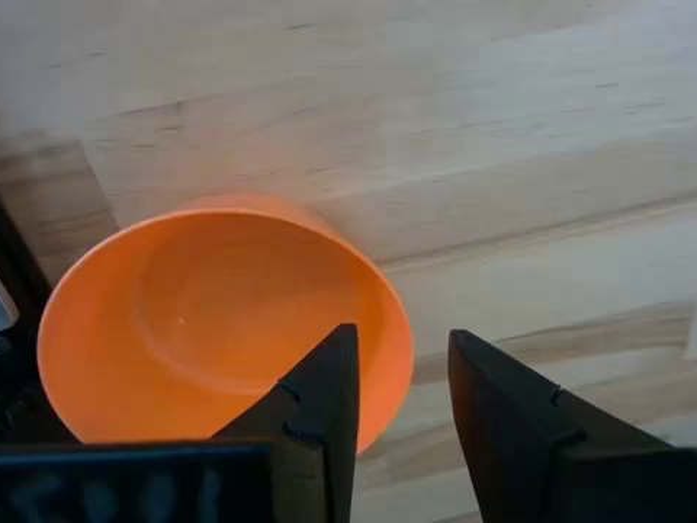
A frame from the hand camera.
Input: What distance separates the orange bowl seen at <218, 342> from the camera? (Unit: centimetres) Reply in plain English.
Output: The range from the camera to the orange bowl seen at <218, 342> is 20.2 centimeters.
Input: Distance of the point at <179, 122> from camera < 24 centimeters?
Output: Yes.
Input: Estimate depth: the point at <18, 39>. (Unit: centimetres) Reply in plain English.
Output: From the lens, the point at <18, 39> is about 14.7 centimeters away.
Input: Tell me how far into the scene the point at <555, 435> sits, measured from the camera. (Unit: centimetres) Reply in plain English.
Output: In this image, the depth of the point at <555, 435> is roughly 6.0 centimeters.
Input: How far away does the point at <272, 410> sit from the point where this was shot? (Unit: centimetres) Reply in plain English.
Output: The point at <272, 410> has a depth from the camera of 6.7 centimeters.
